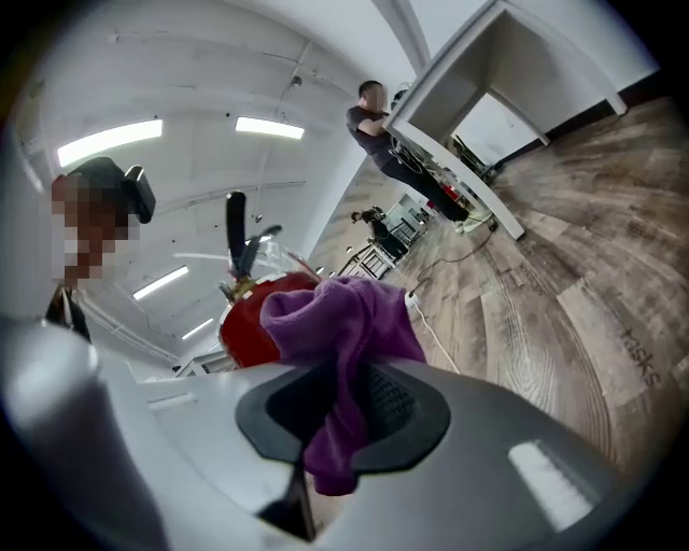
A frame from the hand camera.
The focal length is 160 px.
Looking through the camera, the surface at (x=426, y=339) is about 1.8 ft away.
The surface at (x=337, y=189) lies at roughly 12.2 ft from the camera.
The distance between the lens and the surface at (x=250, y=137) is 6.8 ft.
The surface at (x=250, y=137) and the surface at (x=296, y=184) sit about 6.4 ft from each other.
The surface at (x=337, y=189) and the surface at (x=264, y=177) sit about 5.6 ft from each other.
